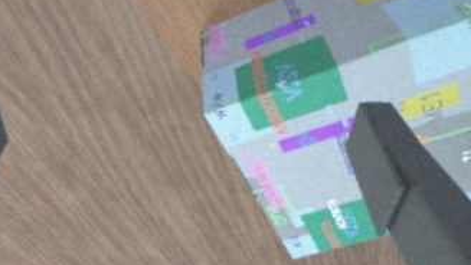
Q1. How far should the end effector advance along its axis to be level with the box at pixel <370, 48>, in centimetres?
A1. Only counting the approach direction, the box at pixel <370, 48> is forward of the fingertip plane by 7.4 centimetres.

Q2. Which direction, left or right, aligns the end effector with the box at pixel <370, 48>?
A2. Relative to the gripper, the box at pixel <370, 48> is on the right.

